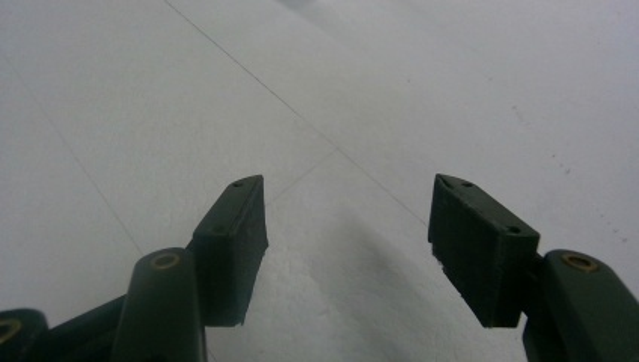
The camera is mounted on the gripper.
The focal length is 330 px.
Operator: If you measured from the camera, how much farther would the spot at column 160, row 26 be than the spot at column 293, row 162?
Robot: Looks like 1.7 inches.
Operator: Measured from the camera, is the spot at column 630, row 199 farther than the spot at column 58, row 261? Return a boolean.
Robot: True
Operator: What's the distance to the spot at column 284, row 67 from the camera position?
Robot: 7.1 inches.
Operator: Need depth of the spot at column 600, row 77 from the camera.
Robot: Looks like 7.3 inches.
